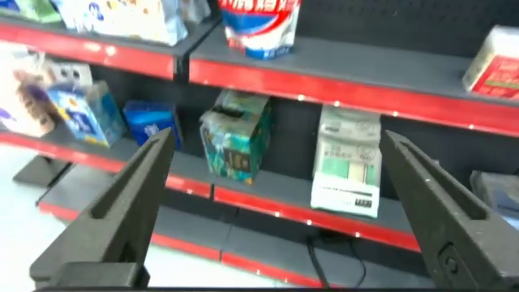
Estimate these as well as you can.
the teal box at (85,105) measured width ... 0.162m
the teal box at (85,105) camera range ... 0.733m
